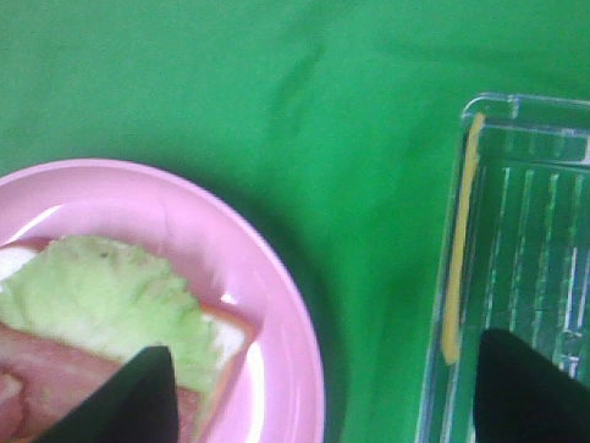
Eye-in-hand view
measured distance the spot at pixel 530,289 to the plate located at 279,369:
12.5 cm
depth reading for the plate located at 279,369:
28.9 cm
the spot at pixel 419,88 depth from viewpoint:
29.9 cm
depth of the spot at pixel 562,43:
29.4 cm
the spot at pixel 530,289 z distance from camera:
28.7 cm
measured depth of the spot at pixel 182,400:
26.4 cm
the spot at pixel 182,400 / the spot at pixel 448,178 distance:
15.9 cm
